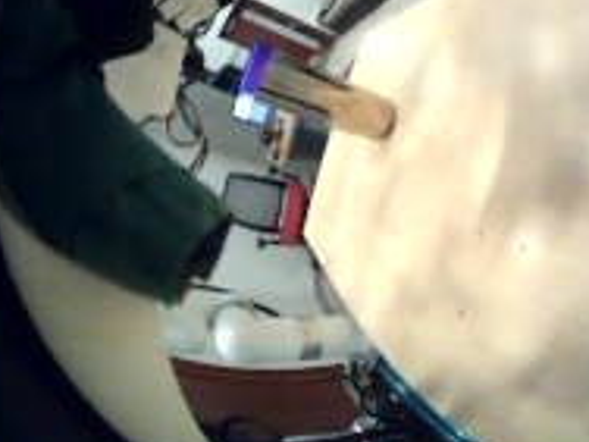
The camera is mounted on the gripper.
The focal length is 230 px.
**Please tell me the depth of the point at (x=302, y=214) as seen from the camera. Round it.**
196 centimetres

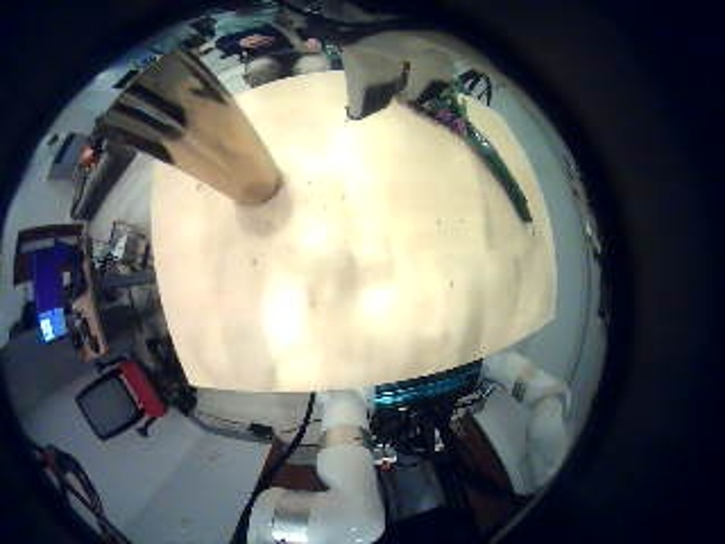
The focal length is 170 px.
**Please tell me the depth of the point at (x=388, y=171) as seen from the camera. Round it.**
23 centimetres

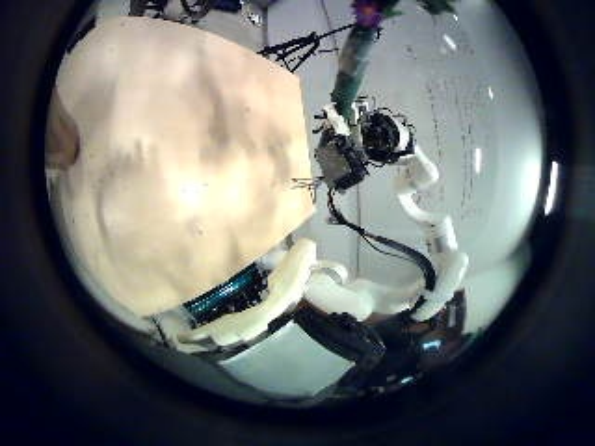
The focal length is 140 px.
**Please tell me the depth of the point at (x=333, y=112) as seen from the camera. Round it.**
22 centimetres

